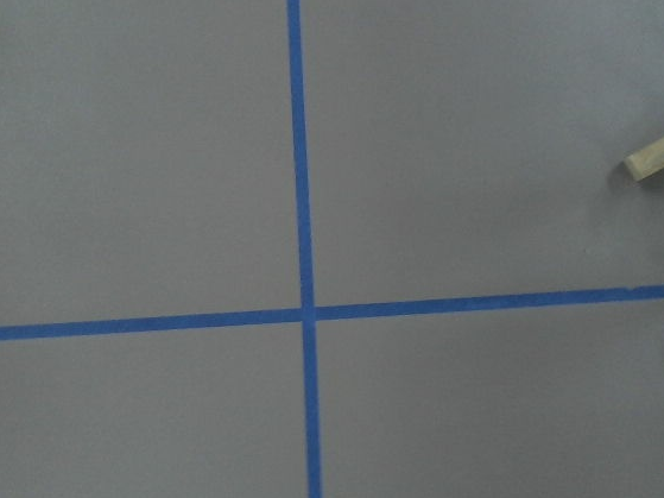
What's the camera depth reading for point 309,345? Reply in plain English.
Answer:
Close to 0.408 metres.
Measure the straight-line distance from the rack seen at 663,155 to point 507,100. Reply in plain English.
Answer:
Best guess: 0.115 metres.
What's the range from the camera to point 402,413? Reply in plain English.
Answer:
That's 0.403 metres.
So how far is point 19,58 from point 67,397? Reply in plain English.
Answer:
Around 0.269 metres, point to point.
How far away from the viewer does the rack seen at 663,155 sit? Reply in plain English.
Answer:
Estimated at 0.391 metres.
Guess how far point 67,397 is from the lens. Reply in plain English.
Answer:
It's roughly 0.404 metres from the lens.
